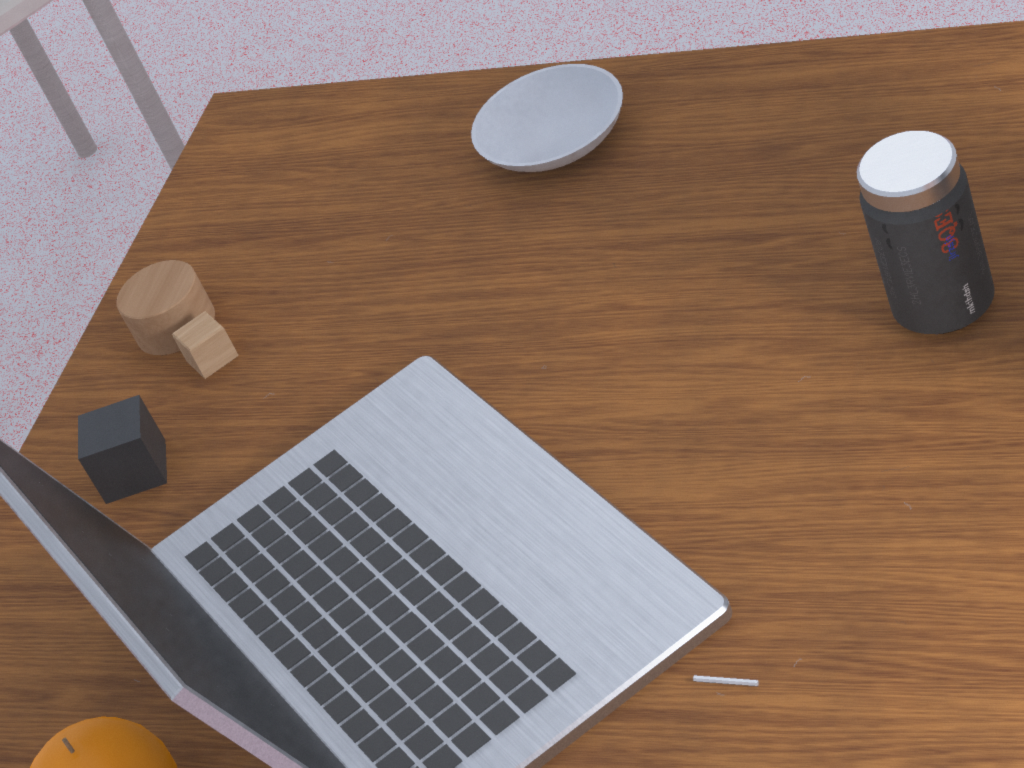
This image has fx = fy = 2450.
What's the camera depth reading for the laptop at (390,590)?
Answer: 1.38 meters
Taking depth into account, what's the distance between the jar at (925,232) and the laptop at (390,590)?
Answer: 0.36 meters
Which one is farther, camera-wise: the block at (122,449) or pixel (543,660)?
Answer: The block at (122,449)
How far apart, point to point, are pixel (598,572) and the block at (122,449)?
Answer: 0.34 meters
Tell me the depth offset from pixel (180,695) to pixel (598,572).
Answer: 0.23 meters
